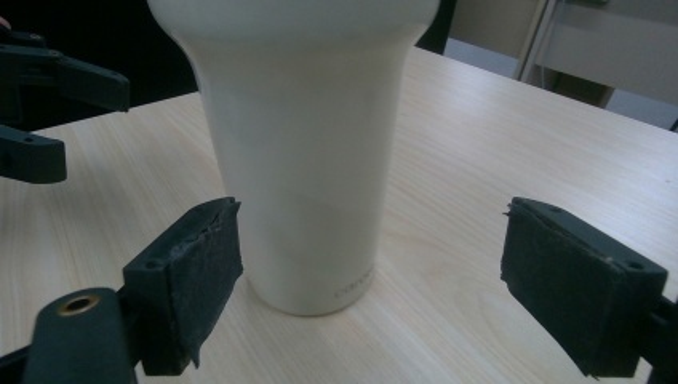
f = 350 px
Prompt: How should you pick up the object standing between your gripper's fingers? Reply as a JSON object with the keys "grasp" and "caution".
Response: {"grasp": "close both fingers evenly on the narrower lower sides", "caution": "keep it upright and move slowly in case there is something inside"}

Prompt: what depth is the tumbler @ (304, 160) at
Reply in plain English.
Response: The camera is 4.9 inches from the tumbler @ (304, 160).

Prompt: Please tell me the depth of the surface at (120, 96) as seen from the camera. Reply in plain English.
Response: Maybe 8.8 inches.

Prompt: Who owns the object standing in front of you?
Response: I can't tell from the photo who owns it.

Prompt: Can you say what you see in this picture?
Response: A smooth white tumbler-like container, wider at the top than the base, stands on a light wood-grain table between two dark gripper fingers, with more dark mechanical parts at the left edge.

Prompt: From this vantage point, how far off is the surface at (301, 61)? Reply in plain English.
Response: 4.0 inches, roughly.

